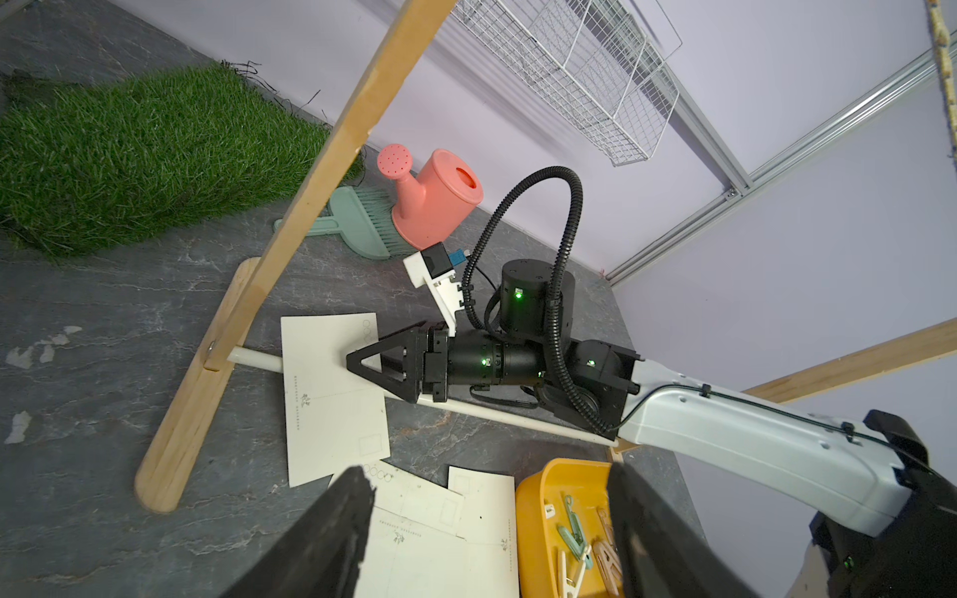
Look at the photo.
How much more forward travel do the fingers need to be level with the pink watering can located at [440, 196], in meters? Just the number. 0.421
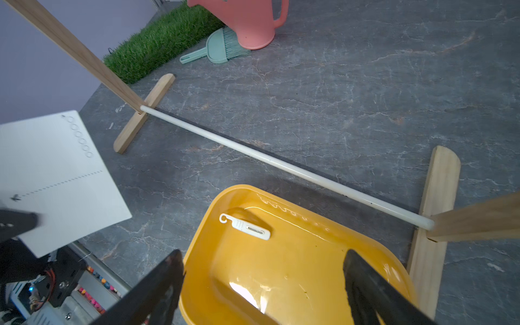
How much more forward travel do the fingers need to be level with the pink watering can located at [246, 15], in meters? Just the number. 0.404
